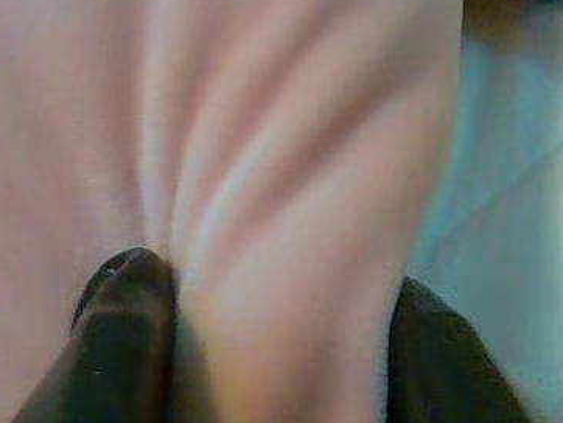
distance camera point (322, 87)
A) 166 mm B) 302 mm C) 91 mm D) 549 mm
C

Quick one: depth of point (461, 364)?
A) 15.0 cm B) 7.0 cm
B

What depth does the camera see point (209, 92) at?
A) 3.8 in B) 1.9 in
A

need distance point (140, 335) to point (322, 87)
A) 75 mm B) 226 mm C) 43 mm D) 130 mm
C

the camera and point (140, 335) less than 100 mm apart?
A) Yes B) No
A

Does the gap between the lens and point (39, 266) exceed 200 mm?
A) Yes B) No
B

